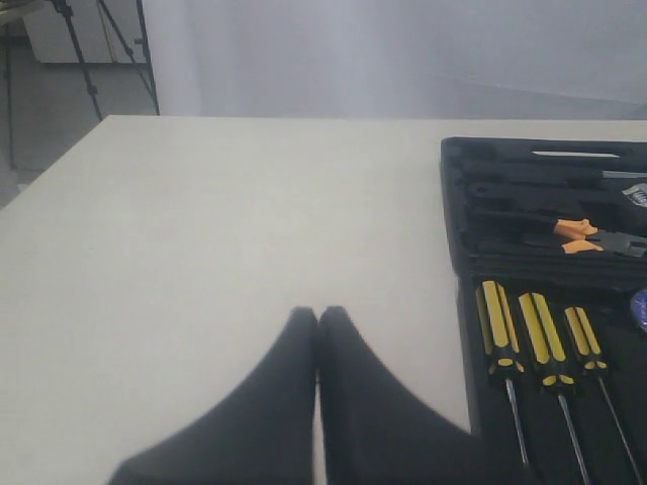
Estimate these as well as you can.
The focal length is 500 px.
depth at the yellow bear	can't see any yellow bear
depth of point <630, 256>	389 mm
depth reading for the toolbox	459 mm
